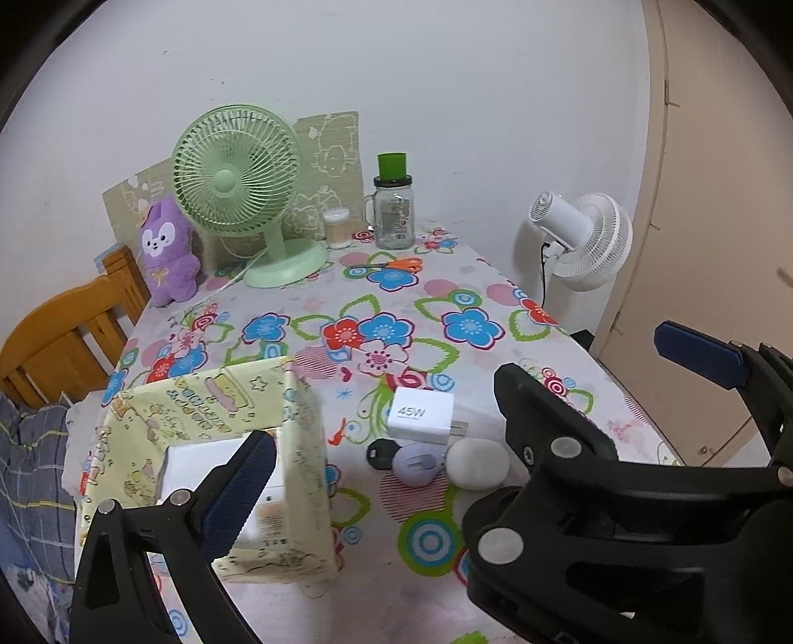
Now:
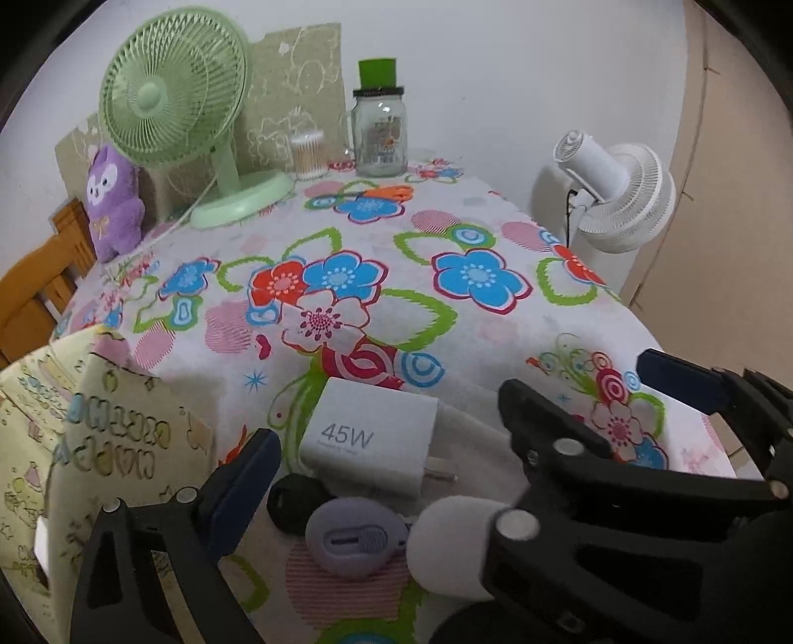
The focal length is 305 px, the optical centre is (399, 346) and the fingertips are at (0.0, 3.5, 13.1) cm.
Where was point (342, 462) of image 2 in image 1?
[409, 425]
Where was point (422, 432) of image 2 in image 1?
[448, 409]
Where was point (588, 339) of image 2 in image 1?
[541, 360]
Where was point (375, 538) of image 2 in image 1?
[430, 461]
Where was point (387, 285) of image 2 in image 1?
[415, 335]
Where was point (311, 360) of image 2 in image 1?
[379, 380]
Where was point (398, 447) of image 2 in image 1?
[437, 416]
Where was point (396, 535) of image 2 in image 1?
[439, 460]
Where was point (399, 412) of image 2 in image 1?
[436, 400]
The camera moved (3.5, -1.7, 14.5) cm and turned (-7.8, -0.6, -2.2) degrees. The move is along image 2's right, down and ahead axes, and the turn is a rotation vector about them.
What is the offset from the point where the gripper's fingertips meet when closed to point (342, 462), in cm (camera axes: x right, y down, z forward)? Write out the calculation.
Match in image 1: (409, 425)
Lens distortion: small
With the camera's turn undone = (409, 425) rotated by (7.8, 0.6, 2.2) degrees = (410, 382)
Parallax in y = 382 - 462 = -80 px
Pixels from centre = 382 - 346 = 36 px
Depth = (focal length * move down - pixels from centre * move ahead) / parallax = (305 * (-1.7) - 36 * 14.5) / (-80) = (-518.5 - 522) / (-80) = -1040.5 / (-80) = 13.0 cm
Right of the camera ~ -2.6 cm
Down from the camera ~ 5.3 cm
Offset = (right, down, depth) - fingertips = (-2.6, 5.3, 13.0) - (0.0, 3.5, 13.1) = (-2.6, 1.8, -0.1) cm
Between the fingers? maybe
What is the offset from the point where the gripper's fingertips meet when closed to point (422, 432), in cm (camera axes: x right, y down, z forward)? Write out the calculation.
Match in image 1: (448, 409)
Lens distortion: small
With the camera's turn undone = (448, 409) rotated by (7.8, 0.6, 2.2) degrees = (449, 369)
Parallax in y = 369 - 432 = -63 px
Pixels from centre = 369 - 346 = 23 px
Depth = (focal length * move down - pixels from centre * move ahead) / parallax = (305 * (-1.7) - 23 * 14.5) / (-63) = (-518.5 - 333.5) / (-63) = -852 / (-63) = 13.5 cm
Right of the camera = (x - centre x) * depth / focal length = (422 - 399) * 13.5 / 305 = 1.0 cm
Down from the camera = (y - centre y) * depth / focal length = (432 - 346) * 13.5 / 305 = 3.8 cm
Offset = (right, down, depth) - fingertips = (1.0, 3.8, 13.5) - (0.0, 3.5, 13.1) = (1.0, 0.3, 0.4) cm
Between the fingers? yes
